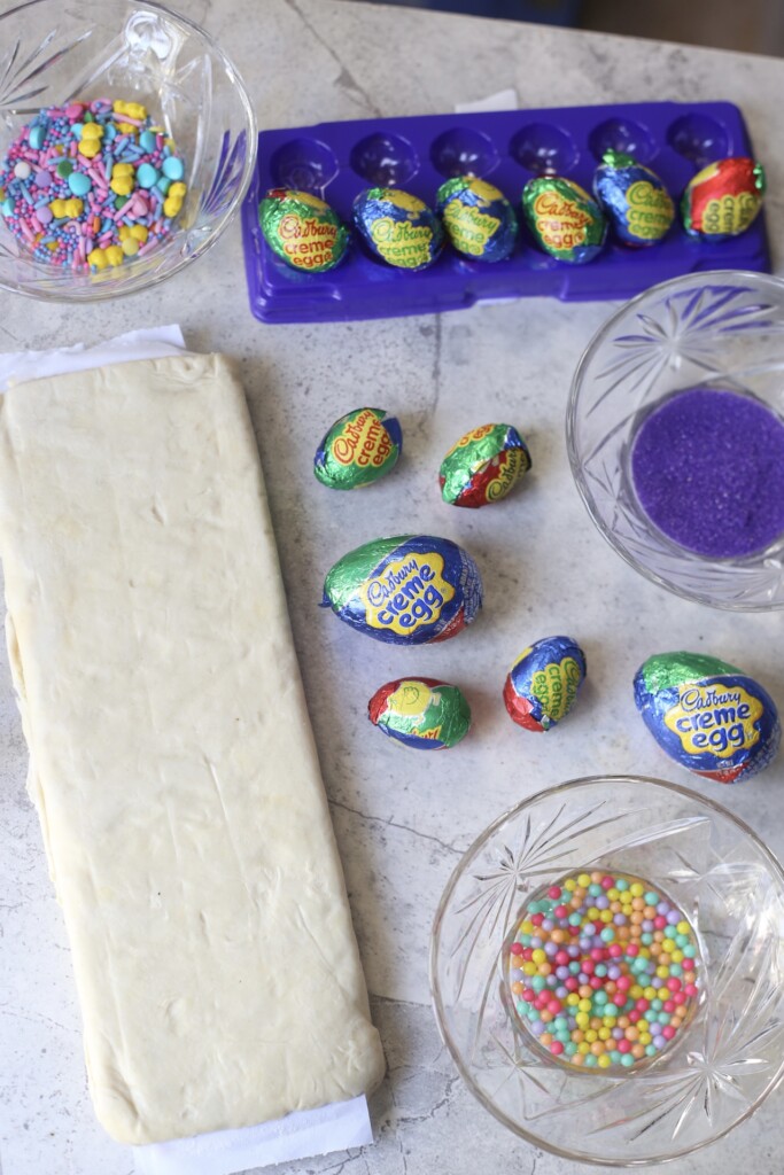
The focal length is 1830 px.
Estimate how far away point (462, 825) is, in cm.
68.2
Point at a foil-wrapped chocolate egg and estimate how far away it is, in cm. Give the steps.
Pixel: (405, 589)
Opposite edges: (325, 590), (481, 589)
Size in the image = sqrt((481 - 325)^2 + (590 - 589)^2) = 156 px
Actual size ≈ 5.6 cm
Depth = focal length * actual size / size in the image = 1830 * 5.6 / 156 = 65.7 cm
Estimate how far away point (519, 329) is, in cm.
72.6
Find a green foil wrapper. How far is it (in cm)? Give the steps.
Pixel: (421, 714)
Opposite edges: (369, 703), (471, 722)
Size in the image = sqrt((471 - 369)^2 + (722 - 703)^2) = 104 px
Actual size ≈ 3.7 cm
Depth = focal length * actual size / size in the image = 1830 * 3.7 / 104 = 65.1 cm
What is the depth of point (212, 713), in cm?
66.6
